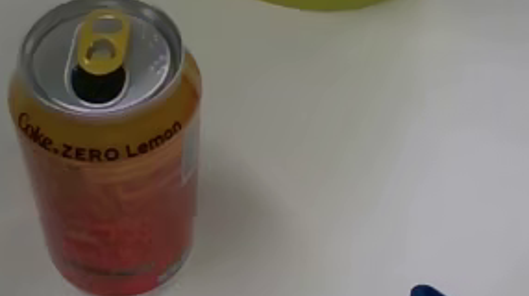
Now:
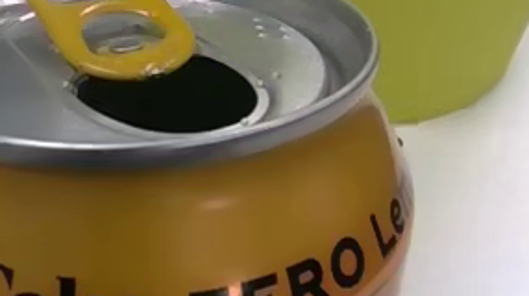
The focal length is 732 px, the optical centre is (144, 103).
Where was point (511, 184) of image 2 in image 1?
[390, 56]
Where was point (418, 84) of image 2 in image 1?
out of view
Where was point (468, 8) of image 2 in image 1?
out of view
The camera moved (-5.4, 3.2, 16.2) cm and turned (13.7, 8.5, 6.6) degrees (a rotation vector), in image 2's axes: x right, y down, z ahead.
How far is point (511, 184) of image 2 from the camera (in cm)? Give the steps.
Match in image 1: (390, 56)
Lens distortion: small
With the camera's turn undone = (390, 56) rotated by (-13.7, -8.5, -6.6) degrees = (279, 210)
Disparity in x = 279 - 511 = -232 px
Pixels from centre = 279 - 144 = 135 px
Depth = (focal length × move right - pixels from centre × move ahead) / disparity = (732 × (-5.4) - 135 × 16.2) / (-232) = (-3952.8 - 2187) / (-232) = -6139.8 / (-232) = 26.5 cm
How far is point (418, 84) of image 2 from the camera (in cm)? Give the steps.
Match in image 1: out of view, so can't triangulate
Depth by eye ≈ 27.8 cm
